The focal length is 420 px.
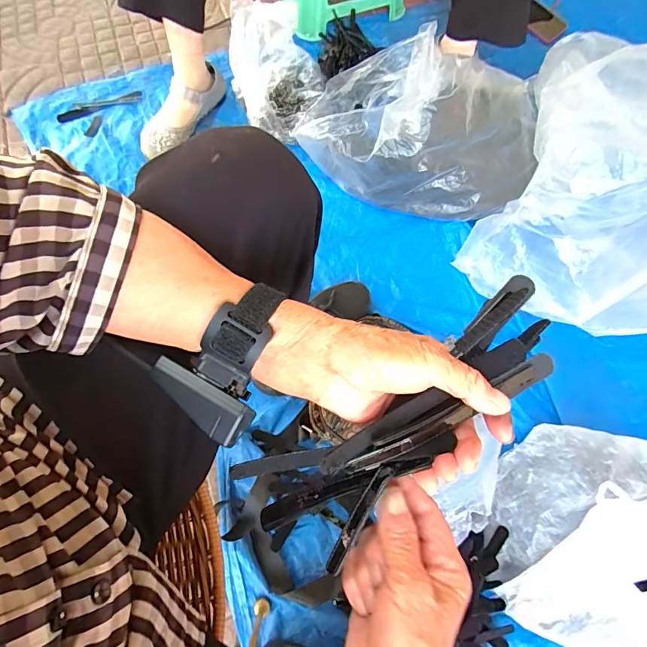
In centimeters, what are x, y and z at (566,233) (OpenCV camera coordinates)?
(36.3, -13.4, 62.6)

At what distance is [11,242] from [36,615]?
19.0cm

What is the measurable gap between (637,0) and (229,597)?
4.855 ft

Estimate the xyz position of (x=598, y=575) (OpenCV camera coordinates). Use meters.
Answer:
(0.350, 0.322, 0.534)

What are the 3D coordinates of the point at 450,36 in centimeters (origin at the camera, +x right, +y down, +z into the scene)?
(23.8, -53.9, 78.8)

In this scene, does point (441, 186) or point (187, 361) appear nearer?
point (187, 361)

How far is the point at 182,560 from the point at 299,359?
0.283m

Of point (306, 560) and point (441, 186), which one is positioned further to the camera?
point (441, 186)

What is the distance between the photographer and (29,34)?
0.906 m

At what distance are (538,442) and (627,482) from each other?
0.117m

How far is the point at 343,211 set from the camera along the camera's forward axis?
2.648ft

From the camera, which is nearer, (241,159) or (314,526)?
(241,159)

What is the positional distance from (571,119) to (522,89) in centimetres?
19.3

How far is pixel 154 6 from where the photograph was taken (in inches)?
25.58

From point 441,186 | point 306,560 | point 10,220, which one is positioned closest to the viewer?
point 10,220

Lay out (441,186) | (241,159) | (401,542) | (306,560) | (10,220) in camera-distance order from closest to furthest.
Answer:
(10,220), (401,542), (241,159), (306,560), (441,186)

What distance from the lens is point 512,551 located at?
0.604 metres

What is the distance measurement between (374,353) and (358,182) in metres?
0.587

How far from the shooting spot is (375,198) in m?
0.783

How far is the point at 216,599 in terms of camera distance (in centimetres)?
38.8

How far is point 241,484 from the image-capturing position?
64.0 cm

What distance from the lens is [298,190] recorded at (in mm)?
329

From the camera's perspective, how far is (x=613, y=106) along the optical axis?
24.98 inches
